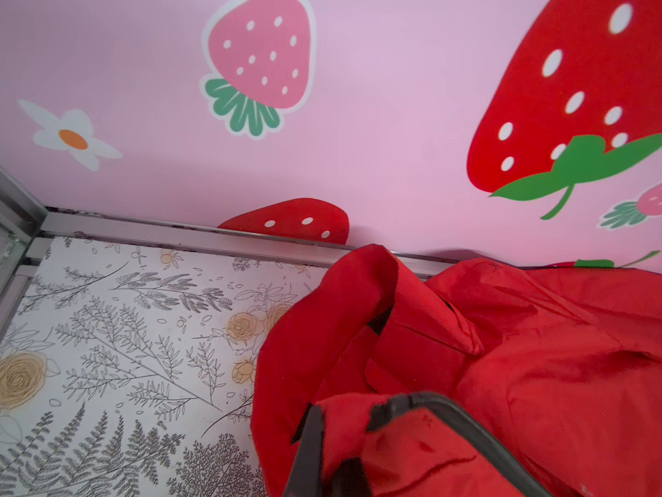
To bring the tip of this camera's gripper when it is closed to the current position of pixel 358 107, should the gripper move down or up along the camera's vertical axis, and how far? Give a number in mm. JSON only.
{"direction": "up", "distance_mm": 149}

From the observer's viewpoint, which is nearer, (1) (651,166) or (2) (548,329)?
(1) (651,166)

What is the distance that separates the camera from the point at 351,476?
0.206 feet

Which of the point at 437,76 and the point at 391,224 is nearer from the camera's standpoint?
the point at 437,76

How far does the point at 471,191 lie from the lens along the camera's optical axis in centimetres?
27.3

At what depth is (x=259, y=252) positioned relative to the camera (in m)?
0.308

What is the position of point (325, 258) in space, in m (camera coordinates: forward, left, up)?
(0.322, 0.006, -0.011)

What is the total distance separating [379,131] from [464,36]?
0.075 m

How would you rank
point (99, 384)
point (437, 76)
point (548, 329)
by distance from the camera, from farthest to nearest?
1. point (548, 329)
2. point (99, 384)
3. point (437, 76)

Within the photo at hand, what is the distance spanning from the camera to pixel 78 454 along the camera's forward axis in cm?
20.5

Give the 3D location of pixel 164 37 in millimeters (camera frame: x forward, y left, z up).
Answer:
(170, 100, 119)

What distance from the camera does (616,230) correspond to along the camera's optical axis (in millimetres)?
314

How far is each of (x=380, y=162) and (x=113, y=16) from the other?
0.195 meters

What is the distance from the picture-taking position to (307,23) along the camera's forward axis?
0.537 feet

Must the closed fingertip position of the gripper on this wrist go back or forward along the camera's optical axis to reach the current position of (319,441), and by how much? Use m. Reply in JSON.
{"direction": "back", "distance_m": 0.021}

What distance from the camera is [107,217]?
0.981ft

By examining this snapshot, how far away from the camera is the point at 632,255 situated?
1.168 feet

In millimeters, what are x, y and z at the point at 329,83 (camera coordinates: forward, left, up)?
(192, 1, 105)

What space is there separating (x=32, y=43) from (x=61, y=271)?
17.3cm

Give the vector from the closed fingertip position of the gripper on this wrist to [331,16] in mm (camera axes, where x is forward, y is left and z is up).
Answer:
(66, 1, 176)

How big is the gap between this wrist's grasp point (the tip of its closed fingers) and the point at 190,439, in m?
0.194

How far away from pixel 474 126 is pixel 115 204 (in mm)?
345

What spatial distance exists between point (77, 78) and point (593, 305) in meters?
0.545

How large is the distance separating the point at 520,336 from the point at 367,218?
194mm

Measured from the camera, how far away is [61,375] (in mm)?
223

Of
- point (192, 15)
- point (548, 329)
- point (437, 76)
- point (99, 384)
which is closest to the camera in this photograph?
point (192, 15)
